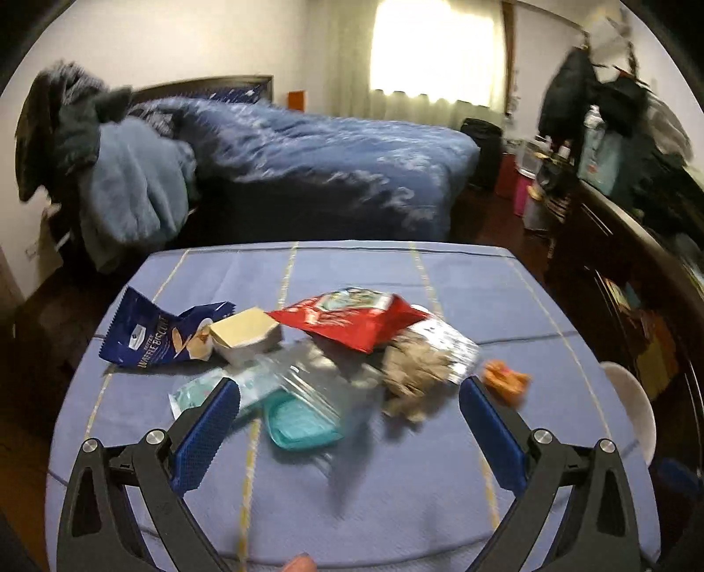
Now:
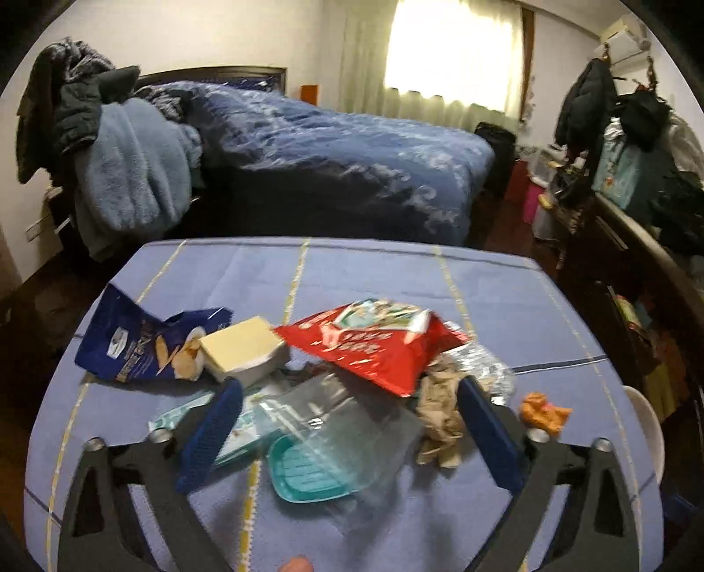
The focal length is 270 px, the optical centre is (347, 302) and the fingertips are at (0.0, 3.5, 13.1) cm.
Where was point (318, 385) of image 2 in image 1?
[302, 353]
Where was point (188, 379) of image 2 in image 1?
[200, 359]
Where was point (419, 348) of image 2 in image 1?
[381, 321]
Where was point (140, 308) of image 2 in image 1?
[156, 306]
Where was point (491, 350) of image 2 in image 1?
[456, 327]
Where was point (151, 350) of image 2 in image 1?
[167, 340]
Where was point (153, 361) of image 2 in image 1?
[170, 349]
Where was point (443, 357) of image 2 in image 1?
[409, 333]
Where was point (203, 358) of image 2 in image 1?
[212, 341]
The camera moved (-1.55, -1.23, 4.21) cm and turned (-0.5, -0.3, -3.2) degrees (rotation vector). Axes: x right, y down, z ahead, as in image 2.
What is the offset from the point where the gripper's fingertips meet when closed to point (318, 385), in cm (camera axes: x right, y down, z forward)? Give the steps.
Same point in image 1: (302, 353)
Lens distortion: small
Corrected for the turn = (302, 353) rotated by (0.5, 0.3, 3.2) degrees = (301, 348)
Disparity in y = 348 − 385 = -37 px
Pixels from centre = 348 − 302 = 46 px
Depth = (focal length × move down − pixels from centre × move ahead) / disparity = (270 × (-1.23) − 46 × 4.21) / (-37) = (-332.1 − 193.66) / (-37) = -525.76 / (-37) = 14.2 cm
Right of the camera ≈ -1.6 cm
Down from the camera ≈ 4.5 cm
Offset = (right, down, depth) − fingertips = (-1.6, 4.5, 14.2) − (0.0, 3.5, 13.1) = (-1.6, 1.0, 1.1) cm
Is that point where the fingertips would close? maybe
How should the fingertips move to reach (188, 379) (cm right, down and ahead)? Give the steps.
Same point in image 1: (200, 359)
Lens distortion: too large to triangulate
Depth ≈ 14.6 cm
Right of the camera ≈ -10.2 cm
Down from the camera ≈ 4.9 cm
Offset = (right, down, depth) − fingertips = (-10.2, 4.9, 14.6) − (0.0, 3.5, 13.1) = (-10.2, 1.4, 1.5) cm
Is that point where the fingertips would close? no
